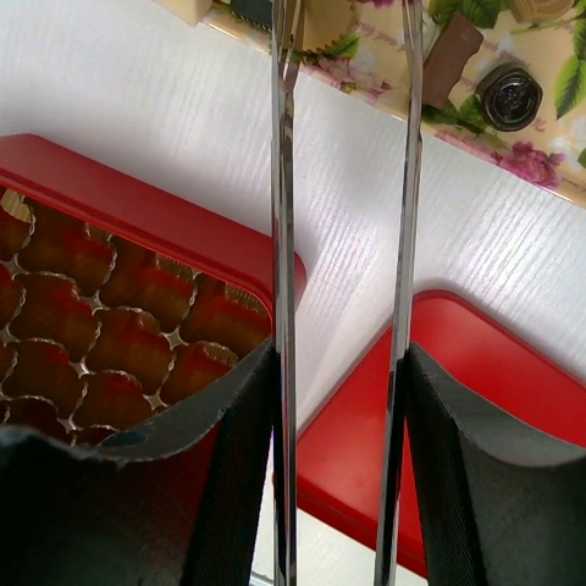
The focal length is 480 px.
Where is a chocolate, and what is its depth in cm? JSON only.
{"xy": [459, 42], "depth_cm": 19.3}
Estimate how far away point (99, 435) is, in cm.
27.5
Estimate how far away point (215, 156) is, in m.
0.245
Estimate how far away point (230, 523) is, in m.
0.092
